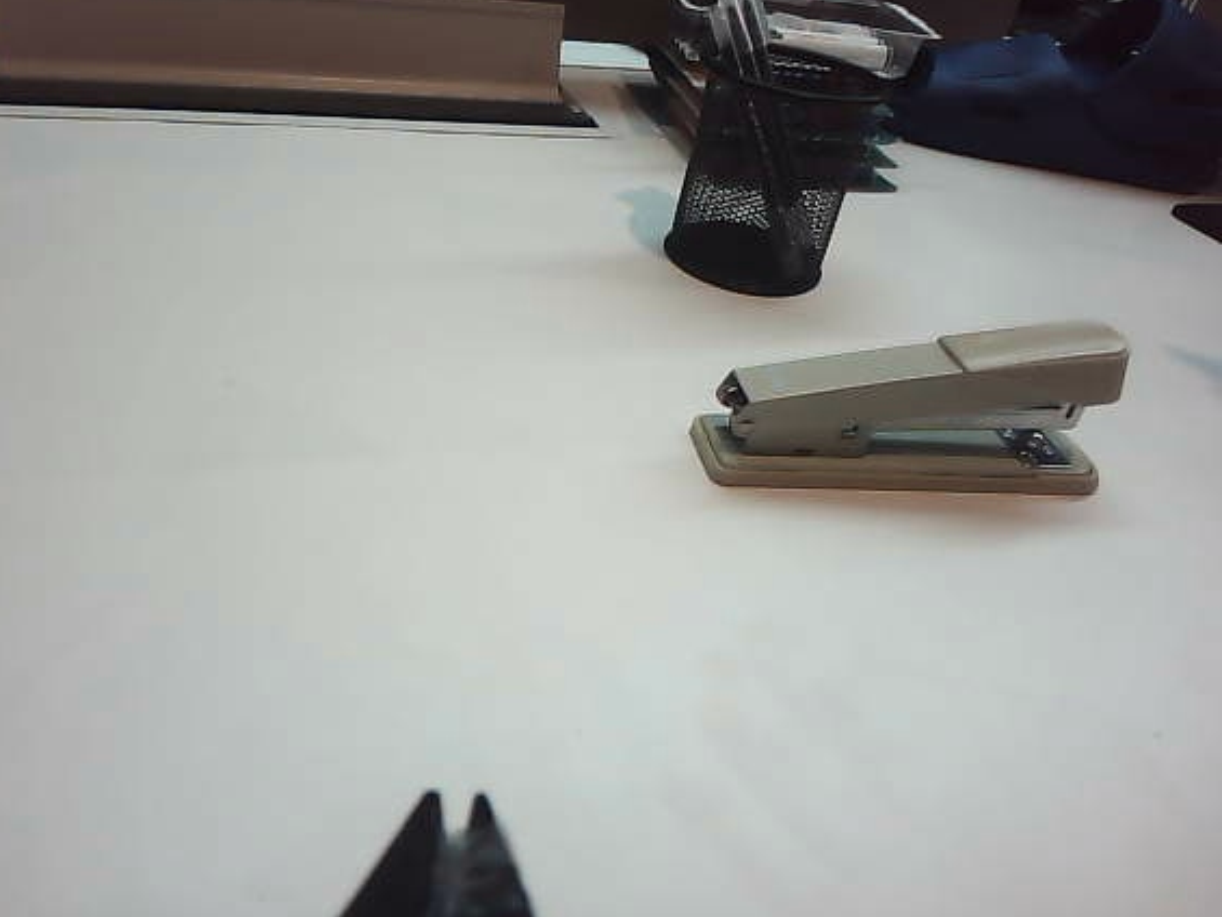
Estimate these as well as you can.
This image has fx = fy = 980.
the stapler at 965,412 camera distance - 36 centimetres.
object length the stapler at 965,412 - 13 centimetres.
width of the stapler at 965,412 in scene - 5 centimetres.
